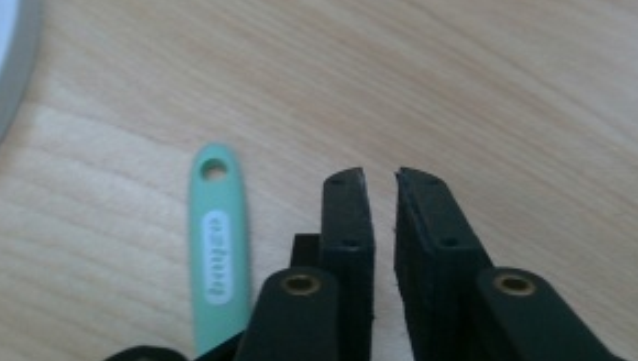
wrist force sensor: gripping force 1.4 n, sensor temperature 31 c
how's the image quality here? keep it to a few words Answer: soft and a bit blurry
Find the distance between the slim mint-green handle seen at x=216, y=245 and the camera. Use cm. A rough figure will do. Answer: 13
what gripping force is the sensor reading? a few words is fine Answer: 1.4 n
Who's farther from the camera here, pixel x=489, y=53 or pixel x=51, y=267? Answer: pixel x=489, y=53
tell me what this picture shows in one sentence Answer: a black two-fingered gripper is over a light wood-grain surface, with a mint-green handle with a hole in its end to the left and part of a pale rounded object in the top left corner.
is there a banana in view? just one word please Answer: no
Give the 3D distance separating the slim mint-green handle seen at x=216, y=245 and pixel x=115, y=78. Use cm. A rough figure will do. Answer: 6
